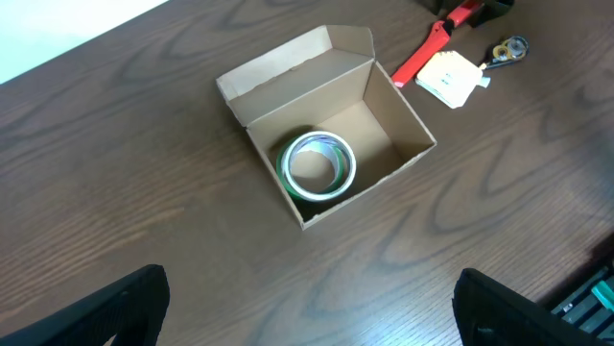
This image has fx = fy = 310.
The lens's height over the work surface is 45.5 centimeters.
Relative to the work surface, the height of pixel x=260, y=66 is 2.9 centimeters.
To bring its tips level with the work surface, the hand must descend 35.5 centimeters.
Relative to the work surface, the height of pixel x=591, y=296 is 2.0 centimeters.
